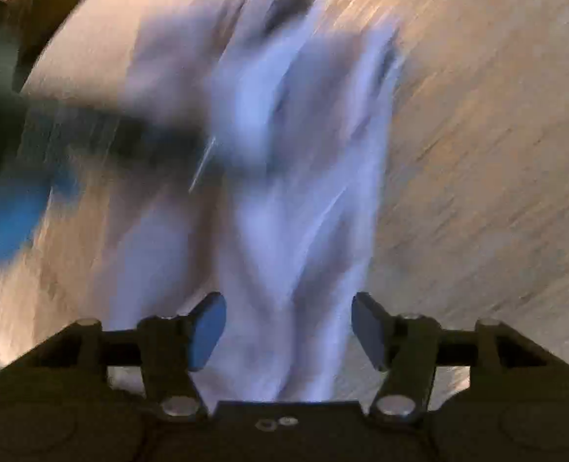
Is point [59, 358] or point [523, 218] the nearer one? Point [59, 358]
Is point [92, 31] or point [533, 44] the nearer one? Point [533, 44]
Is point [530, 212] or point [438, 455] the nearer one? Point [438, 455]
